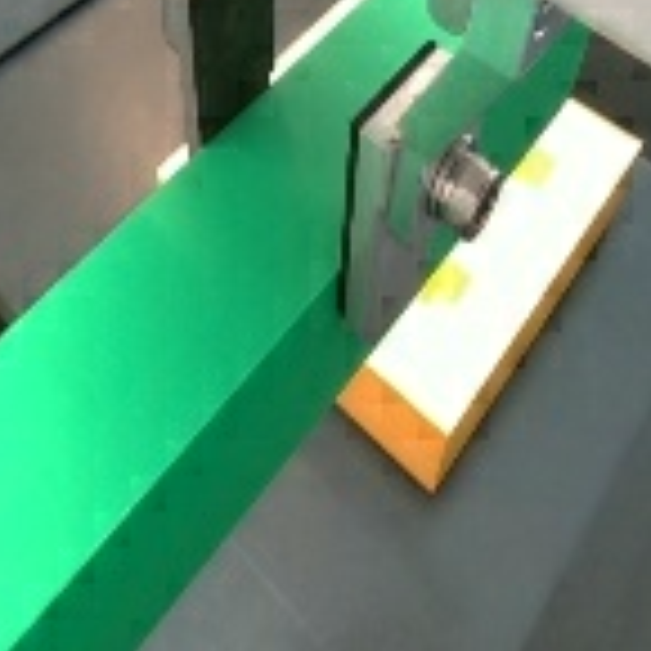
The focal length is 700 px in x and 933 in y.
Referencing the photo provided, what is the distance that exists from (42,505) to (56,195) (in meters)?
0.449

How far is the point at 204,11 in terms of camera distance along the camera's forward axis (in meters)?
0.140

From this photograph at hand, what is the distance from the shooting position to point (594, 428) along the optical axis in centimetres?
44.7

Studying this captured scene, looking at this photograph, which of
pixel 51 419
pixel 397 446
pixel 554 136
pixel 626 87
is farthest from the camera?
pixel 626 87

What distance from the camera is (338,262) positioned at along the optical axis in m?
0.142

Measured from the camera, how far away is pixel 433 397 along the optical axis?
38.5 centimetres

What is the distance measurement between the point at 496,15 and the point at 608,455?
0.364 m

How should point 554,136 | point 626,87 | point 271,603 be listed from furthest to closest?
1. point 626,87
2. point 554,136
3. point 271,603

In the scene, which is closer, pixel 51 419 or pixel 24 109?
pixel 51 419

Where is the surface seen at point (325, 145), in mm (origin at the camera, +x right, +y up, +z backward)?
(0, 30, -159)

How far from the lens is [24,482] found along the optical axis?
0.114 m

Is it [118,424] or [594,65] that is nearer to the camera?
[118,424]

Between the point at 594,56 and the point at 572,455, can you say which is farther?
the point at 594,56

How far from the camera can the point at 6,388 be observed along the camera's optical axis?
122 mm

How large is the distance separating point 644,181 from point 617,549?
253 millimetres

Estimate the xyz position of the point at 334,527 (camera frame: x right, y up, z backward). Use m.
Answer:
(0.005, -0.088, -0.405)

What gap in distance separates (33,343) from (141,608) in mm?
43

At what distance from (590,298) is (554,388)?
6.7cm

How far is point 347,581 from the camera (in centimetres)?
39.0

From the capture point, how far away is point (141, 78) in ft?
1.928

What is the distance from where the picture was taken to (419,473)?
0.409 meters

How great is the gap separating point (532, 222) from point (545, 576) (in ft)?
0.531

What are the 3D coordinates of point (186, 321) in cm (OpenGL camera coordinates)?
(-2.7, 0.1, -13.3)
